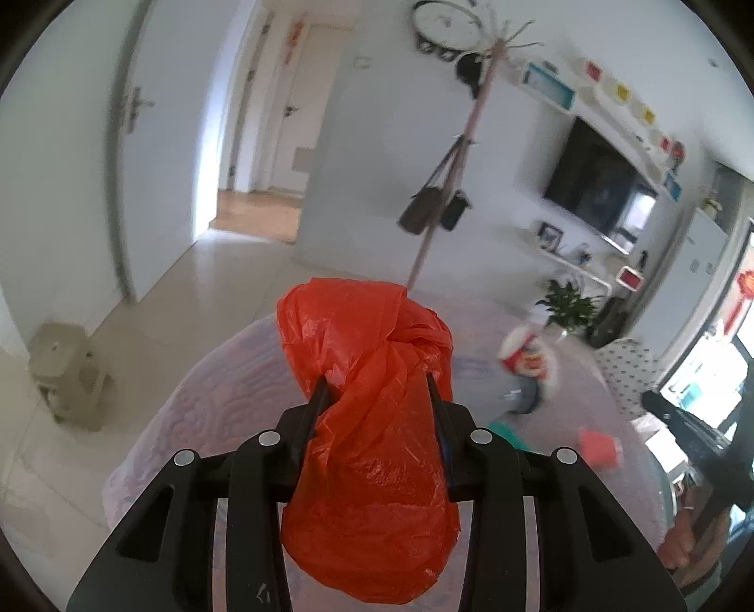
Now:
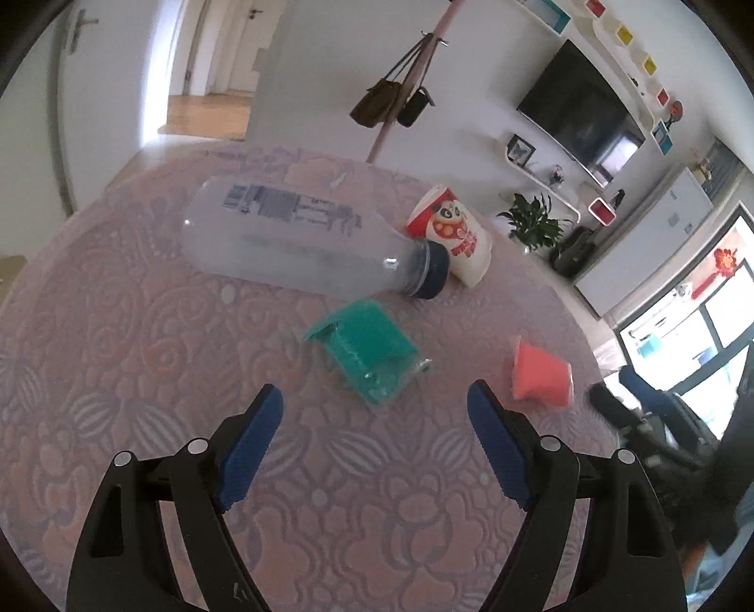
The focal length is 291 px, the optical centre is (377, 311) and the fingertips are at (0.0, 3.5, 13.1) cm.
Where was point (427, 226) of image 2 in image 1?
[516, 362]
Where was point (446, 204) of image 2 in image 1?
[531, 344]
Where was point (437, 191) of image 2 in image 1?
[524, 335]
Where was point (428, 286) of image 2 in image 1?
[528, 407]
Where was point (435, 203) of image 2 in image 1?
[523, 345]
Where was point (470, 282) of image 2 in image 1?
[549, 395]
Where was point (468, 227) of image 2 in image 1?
[544, 357]
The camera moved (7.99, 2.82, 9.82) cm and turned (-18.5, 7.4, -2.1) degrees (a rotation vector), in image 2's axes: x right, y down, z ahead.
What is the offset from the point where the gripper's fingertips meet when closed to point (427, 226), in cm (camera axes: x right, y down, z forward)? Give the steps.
In image 1: (516, 362)
Lens distortion: too large to triangulate
Estimated depth ≈ 21.3 cm
Right of the camera ≈ 3.8 cm
Down from the camera ≈ -6.5 cm
Offset = (right, down, depth) − fingertips = (3.8, -6.5, 21.3) − (0.0, 3.5, 13.1) = (3.8, -10.0, 8.2) cm
Would the fingertips close on that exact spot? no
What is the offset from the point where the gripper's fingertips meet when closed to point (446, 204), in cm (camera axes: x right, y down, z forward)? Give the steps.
In image 1: (531, 344)
Lens distortion: too large to triangulate
Estimated depth ≈ 21.7 cm
Right of the camera ≈ 5.6 cm
Down from the camera ≈ -8.7 cm
Offset = (right, down, depth) − fingertips = (5.6, -8.7, 21.7) − (0.0, 3.5, 13.1) = (5.6, -12.2, 8.6) cm
Would the fingertips close on that exact spot? no
